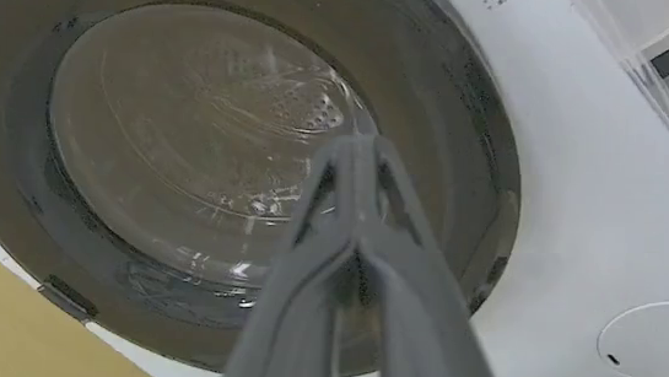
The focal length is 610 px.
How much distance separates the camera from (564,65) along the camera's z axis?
0.408m

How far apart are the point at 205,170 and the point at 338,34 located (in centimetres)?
23.8

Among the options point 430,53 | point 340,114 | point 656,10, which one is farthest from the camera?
point 656,10

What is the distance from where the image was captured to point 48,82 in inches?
19.73

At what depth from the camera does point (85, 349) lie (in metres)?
1.262

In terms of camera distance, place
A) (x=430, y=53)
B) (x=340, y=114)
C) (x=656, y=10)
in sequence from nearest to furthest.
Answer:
(x=430, y=53)
(x=340, y=114)
(x=656, y=10)

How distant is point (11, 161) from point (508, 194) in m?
0.428

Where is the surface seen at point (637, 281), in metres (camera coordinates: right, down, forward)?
(0.260, 0.079, 0.521)

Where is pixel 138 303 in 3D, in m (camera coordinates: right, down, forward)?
(-0.196, 0.114, 0.628)

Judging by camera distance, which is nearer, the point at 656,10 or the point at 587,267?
the point at 587,267

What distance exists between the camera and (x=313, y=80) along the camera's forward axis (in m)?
0.494

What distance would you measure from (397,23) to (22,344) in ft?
3.591

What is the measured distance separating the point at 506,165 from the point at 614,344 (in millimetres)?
264

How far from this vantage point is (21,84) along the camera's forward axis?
0.493 metres

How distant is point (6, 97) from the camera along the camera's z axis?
49.7 centimetres

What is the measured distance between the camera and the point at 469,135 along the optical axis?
41.9cm

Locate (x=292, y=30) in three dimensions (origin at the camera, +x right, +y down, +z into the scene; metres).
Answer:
(-0.029, -0.111, 0.415)

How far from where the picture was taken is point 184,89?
0.526m

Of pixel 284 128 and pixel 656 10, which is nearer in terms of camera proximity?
pixel 284 128

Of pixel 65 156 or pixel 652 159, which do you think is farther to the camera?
pixel 65 156

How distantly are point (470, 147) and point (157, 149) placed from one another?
0.996ft

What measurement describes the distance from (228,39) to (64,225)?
0.845 ft

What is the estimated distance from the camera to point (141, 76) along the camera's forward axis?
20.41 inches
